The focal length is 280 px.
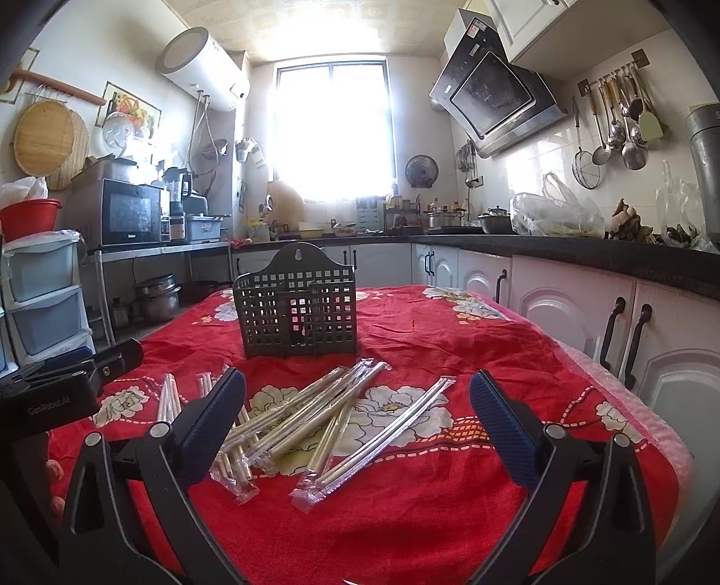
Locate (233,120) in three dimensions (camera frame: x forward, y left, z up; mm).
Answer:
(1819, 1056, 1478)

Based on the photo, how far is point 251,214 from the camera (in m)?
2.248

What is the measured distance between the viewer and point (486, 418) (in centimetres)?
8.9

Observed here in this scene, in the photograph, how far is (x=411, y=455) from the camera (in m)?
0.185

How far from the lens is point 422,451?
18.8 cm

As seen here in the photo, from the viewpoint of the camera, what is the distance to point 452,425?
215 mm

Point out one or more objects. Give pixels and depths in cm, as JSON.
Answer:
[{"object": "black counter", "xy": [585, 256], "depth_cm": 33.8}]

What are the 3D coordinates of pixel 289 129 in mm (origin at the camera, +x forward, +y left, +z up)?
(2231, 652, 1582)

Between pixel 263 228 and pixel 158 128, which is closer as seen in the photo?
pixel 158 128

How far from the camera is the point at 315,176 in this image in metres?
2.307

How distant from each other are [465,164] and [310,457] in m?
2.333

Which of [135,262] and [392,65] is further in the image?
[392,65]

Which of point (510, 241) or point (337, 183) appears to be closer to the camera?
point (510, 241)

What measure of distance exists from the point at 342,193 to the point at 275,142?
0.838 m

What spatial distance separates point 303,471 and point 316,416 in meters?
0.067

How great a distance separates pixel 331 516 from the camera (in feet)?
0.424

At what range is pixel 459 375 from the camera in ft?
0.995

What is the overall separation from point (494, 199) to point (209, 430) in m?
1.947
